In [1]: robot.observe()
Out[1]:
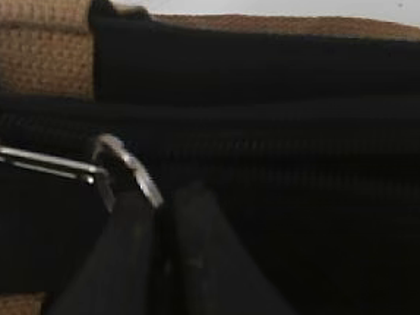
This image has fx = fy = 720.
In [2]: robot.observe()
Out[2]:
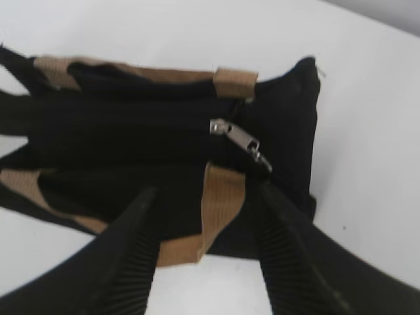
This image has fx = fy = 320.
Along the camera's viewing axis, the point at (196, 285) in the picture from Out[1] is 9.0cm out.
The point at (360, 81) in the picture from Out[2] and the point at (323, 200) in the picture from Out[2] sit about 13.9cm from each other.
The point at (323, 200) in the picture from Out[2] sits 31.7cm from the camera.
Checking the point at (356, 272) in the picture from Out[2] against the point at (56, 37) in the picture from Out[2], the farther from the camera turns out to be the point at (56, 37) in the picture from Out[2].
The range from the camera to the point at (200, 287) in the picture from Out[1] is 8.9cm.
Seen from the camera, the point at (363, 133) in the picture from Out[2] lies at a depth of 33.3cm.
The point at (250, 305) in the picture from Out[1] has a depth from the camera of 8.6cm.
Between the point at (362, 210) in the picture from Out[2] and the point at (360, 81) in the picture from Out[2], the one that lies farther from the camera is the point at (360, 81) in the picture from Out[2].
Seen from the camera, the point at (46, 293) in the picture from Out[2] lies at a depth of 6.0cm.
